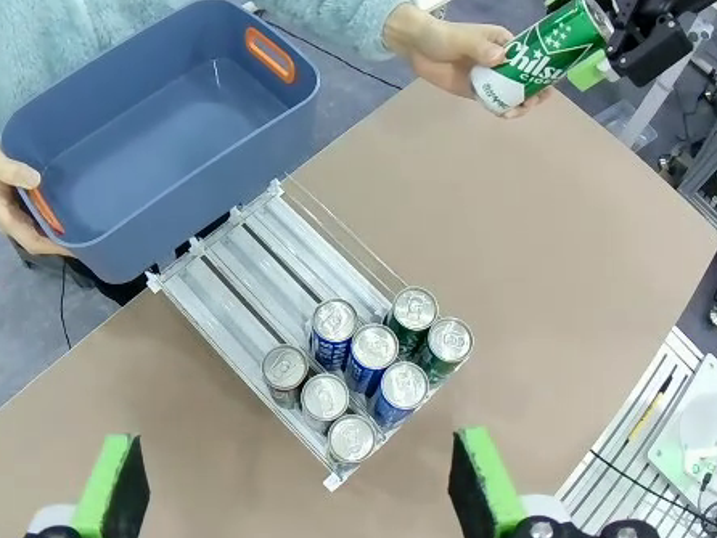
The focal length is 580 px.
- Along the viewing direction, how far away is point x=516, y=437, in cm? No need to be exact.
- It's roughly 74cm from the lens.
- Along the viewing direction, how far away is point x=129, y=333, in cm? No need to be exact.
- It's roughly 74cm from the lens.
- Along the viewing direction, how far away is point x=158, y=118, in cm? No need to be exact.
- It's roughly 62cm from the lens.
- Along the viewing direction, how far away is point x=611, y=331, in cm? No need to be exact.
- It's roughly 81cm from the lens.
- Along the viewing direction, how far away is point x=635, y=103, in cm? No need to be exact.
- It's roughly 223cm from the lens.
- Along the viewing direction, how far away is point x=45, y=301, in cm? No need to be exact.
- It's roughly 164cm from the lens.
